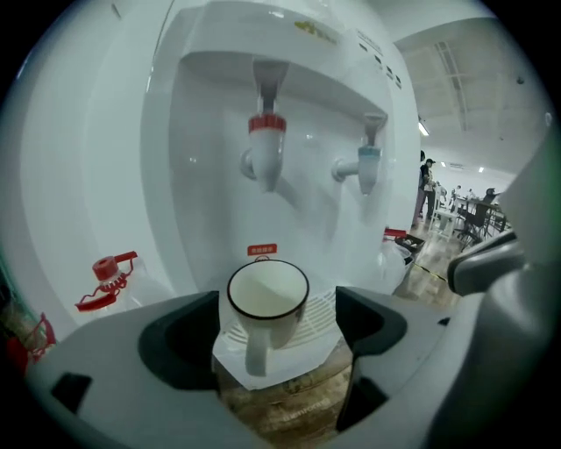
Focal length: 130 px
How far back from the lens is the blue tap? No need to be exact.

0.11 metres

